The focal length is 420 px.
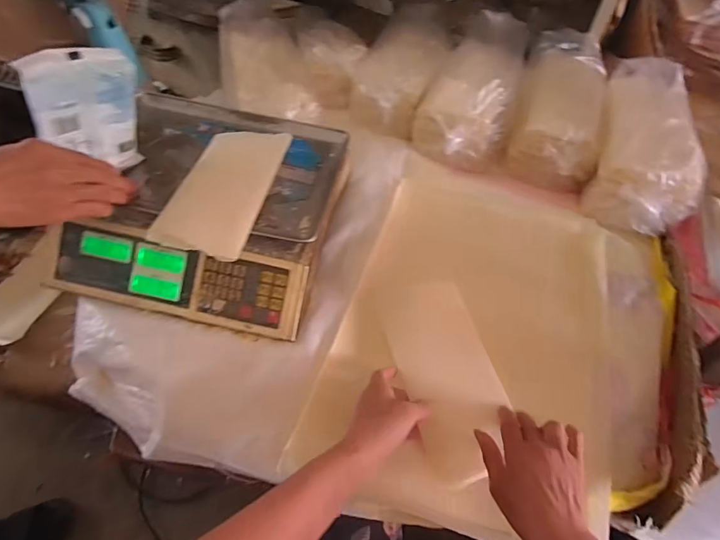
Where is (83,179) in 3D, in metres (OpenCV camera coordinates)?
(-0.293, -0.096, 0.462)

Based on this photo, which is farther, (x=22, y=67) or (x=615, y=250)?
(x=615, y=250)

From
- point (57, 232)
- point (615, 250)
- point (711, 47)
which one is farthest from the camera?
point (711, 47)

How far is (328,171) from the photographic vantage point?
1.946 feet

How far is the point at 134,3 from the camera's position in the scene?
84.8 cm

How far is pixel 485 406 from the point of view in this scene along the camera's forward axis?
19.01 inches

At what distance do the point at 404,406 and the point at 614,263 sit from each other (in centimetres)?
40.8

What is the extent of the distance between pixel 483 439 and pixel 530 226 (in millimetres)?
368

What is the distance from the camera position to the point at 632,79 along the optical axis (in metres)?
0.72

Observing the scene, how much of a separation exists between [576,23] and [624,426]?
881 mm

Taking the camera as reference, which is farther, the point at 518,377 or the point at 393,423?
the point at 518,377

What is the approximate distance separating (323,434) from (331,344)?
0.11 meters

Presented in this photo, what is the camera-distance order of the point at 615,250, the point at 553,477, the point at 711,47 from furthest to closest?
1. the point at 711,47
2. the point at 615,250
3. the point at 553,477

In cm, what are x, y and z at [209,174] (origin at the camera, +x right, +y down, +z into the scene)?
(-19.0, -12.1, 54.4)

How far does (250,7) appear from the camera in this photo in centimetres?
81.6

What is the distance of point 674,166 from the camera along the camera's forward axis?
57.4 cm

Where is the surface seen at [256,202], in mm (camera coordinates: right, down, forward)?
(-125, -83, 522)

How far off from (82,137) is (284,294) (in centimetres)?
28.9

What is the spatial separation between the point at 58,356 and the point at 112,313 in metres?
0.15

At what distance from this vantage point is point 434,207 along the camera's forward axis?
68.8cm

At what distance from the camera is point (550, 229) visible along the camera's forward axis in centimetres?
66.2

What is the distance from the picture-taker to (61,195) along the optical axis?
45.6 cm
